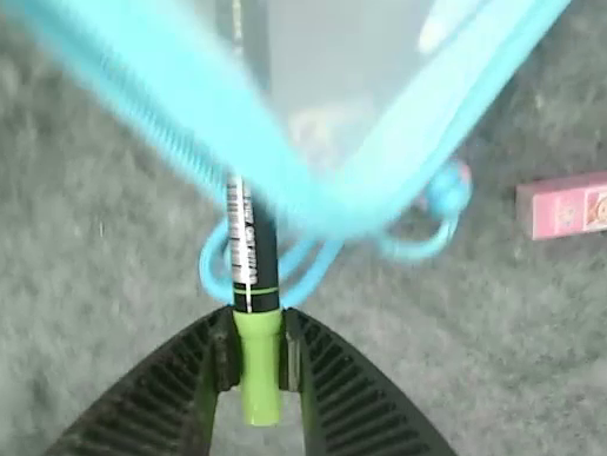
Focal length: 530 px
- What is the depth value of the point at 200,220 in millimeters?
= 194
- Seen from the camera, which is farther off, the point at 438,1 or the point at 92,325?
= point at 92,325
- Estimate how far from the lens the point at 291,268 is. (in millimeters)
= 200
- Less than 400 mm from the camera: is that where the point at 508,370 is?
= yes
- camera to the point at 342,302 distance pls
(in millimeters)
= 206
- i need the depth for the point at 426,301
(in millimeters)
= 207
